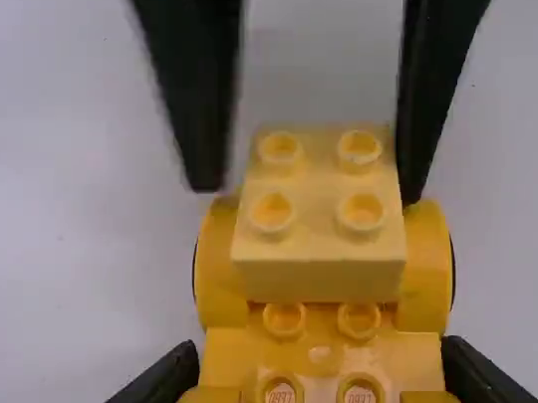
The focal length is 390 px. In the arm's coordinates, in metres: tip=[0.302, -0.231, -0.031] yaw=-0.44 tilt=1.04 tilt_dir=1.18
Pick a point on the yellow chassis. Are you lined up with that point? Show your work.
Yellow chassis: pixel (320, 360)
Spot straight below the gripper: (320, 360)
Error right in the image: about 0.000 m
Error up in the image: about -0.003 m
Image right, in the arm's axes = (cos(yaw), sin(yaw)) = (cos(-0.44), sin(-0.44)) = (0.905, -0.426)
Image up, in the arm's axes = (-sin(yaw), cos(yaw)) = (0.426, 0.905)
Move = error right * image right + error up * image up = 0.000 * (0.905, -0.426) + (-0.003) * (0.426, 0.905) = (-0.001, -0.003) m
Goal = tip + move = (0.302, -0.231) + (-0.001, -0.003) = (0.301, -0.234) m
Length of the move = sqrt((-0.001)^2 + (-0.003)^2) = 0.003 m
Lined up (within 0.02 m)? 0.003 < 0.02, so yes
